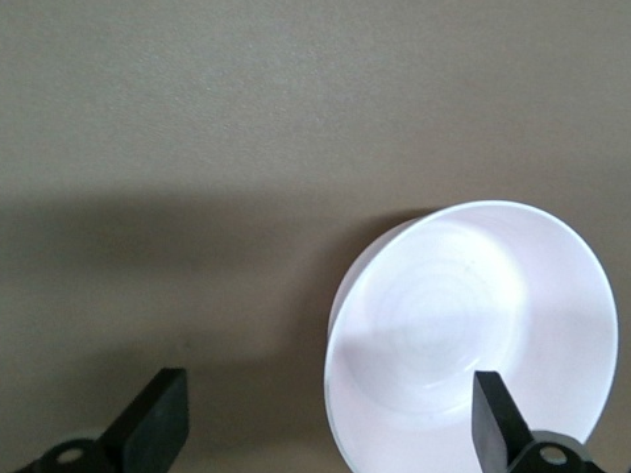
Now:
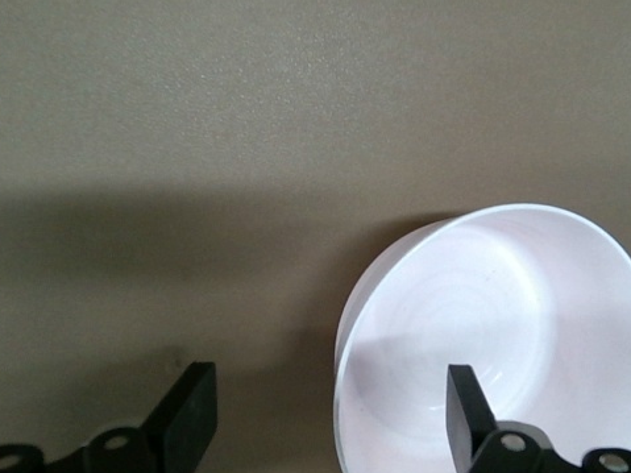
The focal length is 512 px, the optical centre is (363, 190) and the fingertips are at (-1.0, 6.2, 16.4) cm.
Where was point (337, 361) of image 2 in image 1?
[327, 345]
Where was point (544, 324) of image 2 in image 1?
[519, 311]
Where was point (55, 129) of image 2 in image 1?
[79, 137]
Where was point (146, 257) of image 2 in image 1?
[159, 251]
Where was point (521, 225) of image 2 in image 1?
[496, 221]
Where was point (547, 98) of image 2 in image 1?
[521, 104]
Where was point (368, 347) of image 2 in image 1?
[358, 330]
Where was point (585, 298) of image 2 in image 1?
[556, 290]
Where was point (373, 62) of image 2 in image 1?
[361, 74]
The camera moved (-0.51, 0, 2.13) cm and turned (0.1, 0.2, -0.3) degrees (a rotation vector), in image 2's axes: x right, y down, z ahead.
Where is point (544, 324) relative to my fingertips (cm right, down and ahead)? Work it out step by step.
In image 1: (519, 311)
Lens distortion: small
With the camera's turn undone = (519, 311) rotated by (-0.1, -0.2, 0.3) degrees = (516, 313)
Parallax in x = 516 - 544 = -28 px
Pixels from centre = 516 - 363 = 153 px
Depth = (focal length · move right - pixels from centre · move ahead) / parallax = (512 · (-0.51) - 153 · 2.13) / (-28) = (-261.12 - 325.89) / (-28) = -587.01 / (-28) = 21.0 cm
Right of the camera = (x - centre x) · depth / focal length = (544 - 363) · 21.0 / 512 = 7.4 cm
Down from the camera = (y - centre y) · depth / focal length = (324 - 190) · 21.0 / 512 = 5.5 cm
From the fingertips = (right, down, depth) - fingertips = (7.4, 5.5, 21.0) - (-1.0, 6.2, 16.4) = (8.4, -0.7, 4.6) cm
If I closed now, would that point be between the fingertips? no
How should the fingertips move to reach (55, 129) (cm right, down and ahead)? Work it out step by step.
In image 1: (79, 137)
Lens distortion: small
With the camera's turn undone = (79, 137) rotated by (-0.1, -0.2, 0.3) degrees = (77, 136)
Parallax in x = 77 - 55 = 22 px
Pixels from centre = 77 - 363 = -286 px
Depth = (focal length · move right - pixels from centre · move ahead) / parallax = (512 · (-0.51) - (-286) · 2.13) / 22 = (-261.12 - (-609.18)) / 22 = 348.06 / 22 = 15.8 cm
Right of the camera = (x - centre x) · depth / focal length = (55 - 363) · 15.8 / 512 = -9.5 cm
Down from the camera = (y - centre y) · depth / focal length = (129 - 190) · 15.8 / 512 = -1.9 cm
From the fingertips = (right, down, depth) - fingertips = (-9.5, -1.9, 15.8) - (-1.0, 6.2, 16.4) = (-8.5, -8.1, -0.6) cm
If I closed now, would that point be between the fingertips? no
